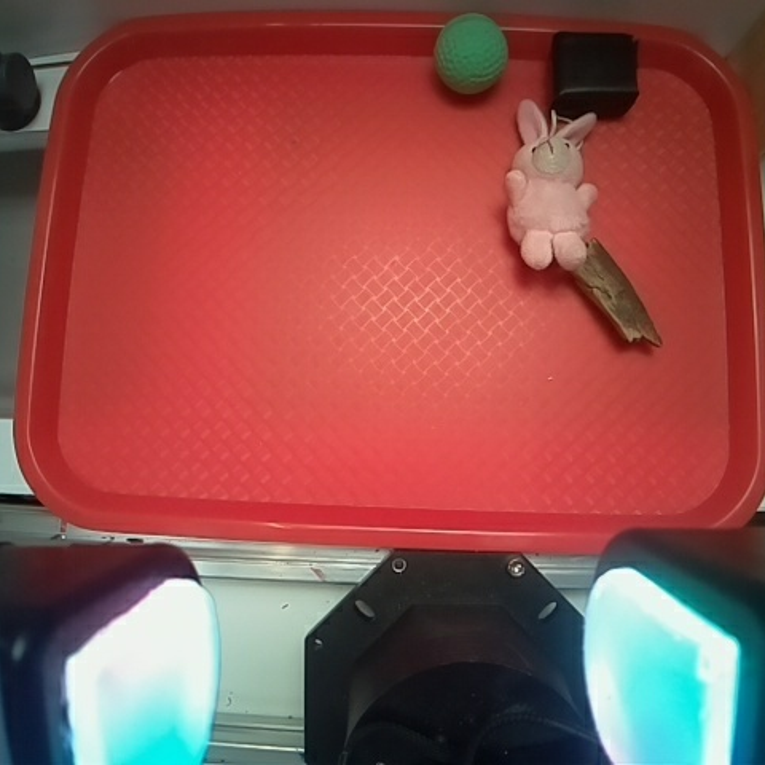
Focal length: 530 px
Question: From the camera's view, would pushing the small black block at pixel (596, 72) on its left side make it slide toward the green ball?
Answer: no

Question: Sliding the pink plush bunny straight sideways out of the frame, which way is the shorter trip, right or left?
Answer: right

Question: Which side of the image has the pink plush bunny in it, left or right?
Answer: right

